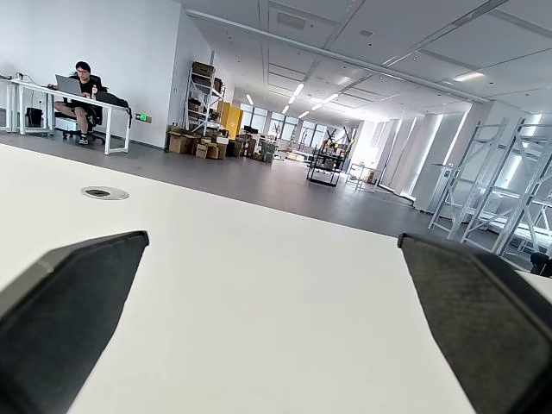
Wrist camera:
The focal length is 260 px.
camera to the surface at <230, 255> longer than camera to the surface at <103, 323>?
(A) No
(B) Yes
B
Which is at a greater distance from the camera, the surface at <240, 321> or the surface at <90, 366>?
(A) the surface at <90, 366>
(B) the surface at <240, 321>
B
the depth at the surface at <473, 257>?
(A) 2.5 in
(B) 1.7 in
A
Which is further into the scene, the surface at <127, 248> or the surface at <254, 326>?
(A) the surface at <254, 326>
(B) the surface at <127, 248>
A
